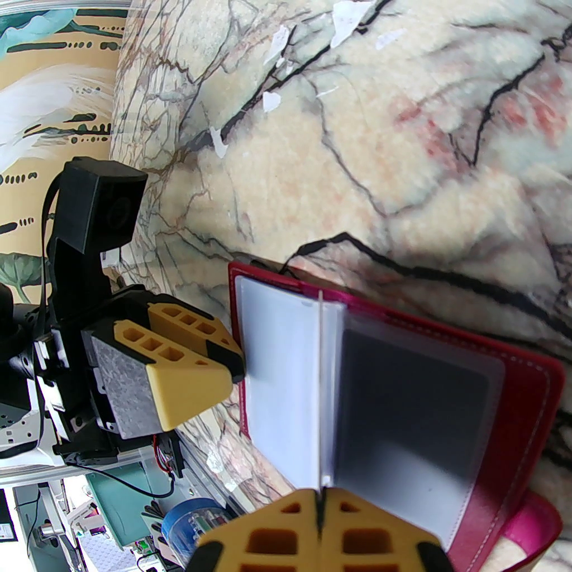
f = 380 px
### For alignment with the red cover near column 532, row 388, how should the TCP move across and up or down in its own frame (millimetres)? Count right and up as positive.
(+48, +28)

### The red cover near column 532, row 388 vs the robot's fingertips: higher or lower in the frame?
higher

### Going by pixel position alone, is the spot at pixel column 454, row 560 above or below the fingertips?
below

